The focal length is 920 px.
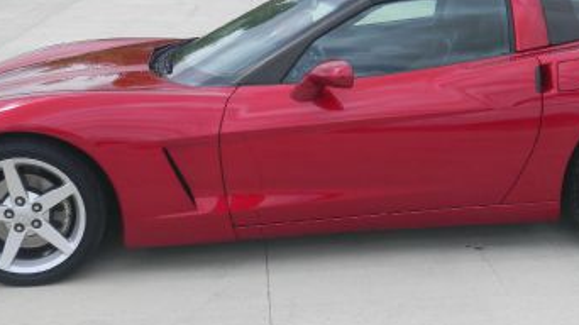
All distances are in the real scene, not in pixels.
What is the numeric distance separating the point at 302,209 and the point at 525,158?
101 centimetres

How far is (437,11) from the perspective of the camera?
413 cm

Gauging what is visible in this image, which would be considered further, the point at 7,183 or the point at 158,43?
the point at 158,43

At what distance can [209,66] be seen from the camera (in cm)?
423

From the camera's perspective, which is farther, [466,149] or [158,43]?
[158,43]

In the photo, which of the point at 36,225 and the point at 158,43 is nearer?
the point at 36,225

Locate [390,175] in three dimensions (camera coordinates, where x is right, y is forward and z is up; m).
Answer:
(0.43, 3.94, -0.05)

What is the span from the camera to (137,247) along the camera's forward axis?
4207mm

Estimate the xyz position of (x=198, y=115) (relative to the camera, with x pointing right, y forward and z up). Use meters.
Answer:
(-0.38, 3.85, 0.19)

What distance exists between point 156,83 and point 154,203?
0.56m

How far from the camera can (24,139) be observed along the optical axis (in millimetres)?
3844

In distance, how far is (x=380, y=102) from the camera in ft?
12.8

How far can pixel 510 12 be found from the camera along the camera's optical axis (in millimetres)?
4115

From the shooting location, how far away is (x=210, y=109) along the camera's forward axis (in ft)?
12.7

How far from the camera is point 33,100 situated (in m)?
3.89

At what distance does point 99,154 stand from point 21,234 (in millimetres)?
496

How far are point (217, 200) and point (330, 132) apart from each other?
1.83 ft

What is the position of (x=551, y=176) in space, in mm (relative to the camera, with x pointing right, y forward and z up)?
(1167, 4049, -64)

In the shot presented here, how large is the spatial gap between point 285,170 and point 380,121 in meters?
0.45

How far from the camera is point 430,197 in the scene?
400 cm

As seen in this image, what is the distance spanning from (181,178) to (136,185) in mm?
191
